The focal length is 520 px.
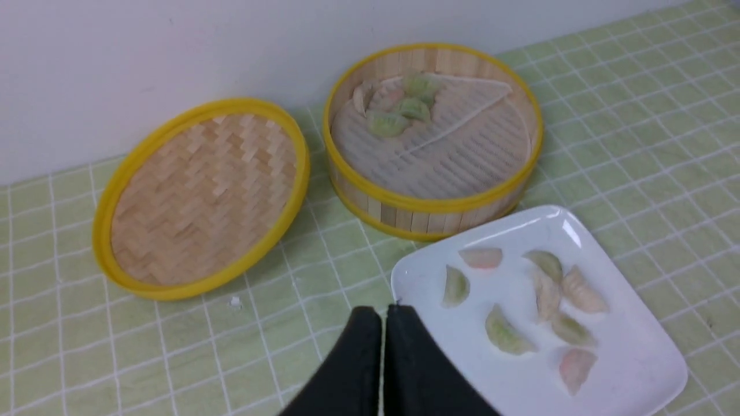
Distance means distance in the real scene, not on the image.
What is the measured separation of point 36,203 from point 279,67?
13.33 inches

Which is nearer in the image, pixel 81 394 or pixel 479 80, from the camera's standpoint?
pixel 81 394

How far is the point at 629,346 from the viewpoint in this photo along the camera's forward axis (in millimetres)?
522

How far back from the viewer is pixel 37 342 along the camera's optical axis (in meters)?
0.537

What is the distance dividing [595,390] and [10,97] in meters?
0.678

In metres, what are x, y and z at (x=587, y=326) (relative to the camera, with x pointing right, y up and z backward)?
(0.219, -0.114, -0.534)

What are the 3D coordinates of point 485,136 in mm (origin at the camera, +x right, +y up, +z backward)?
(143, 99, -659)

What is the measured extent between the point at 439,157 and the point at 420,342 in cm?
55.8

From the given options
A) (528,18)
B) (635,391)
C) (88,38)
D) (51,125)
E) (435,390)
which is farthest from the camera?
(528,18)

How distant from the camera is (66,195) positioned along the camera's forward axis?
0.643 metres

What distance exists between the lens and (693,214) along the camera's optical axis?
2.036 feet

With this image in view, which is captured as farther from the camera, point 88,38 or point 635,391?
point 88,38

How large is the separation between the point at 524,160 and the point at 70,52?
1.684 ft

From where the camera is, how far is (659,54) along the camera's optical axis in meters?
0.785

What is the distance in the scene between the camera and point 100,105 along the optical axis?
61.7 cm

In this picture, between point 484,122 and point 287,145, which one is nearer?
point 287,145

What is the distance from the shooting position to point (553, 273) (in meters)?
0.565

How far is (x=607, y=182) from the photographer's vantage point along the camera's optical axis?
649 millimetres

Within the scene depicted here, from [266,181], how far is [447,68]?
0.985ft

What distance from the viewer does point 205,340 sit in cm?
53.6

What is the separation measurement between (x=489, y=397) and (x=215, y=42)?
48.7cm

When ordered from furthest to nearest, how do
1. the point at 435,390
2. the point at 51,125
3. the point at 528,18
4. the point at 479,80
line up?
the point at 528,18, the point at 479,80, the point at 51,125, the point at 435,390

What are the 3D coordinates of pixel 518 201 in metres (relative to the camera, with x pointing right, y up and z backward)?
(0.177, 0.016, -0.631)
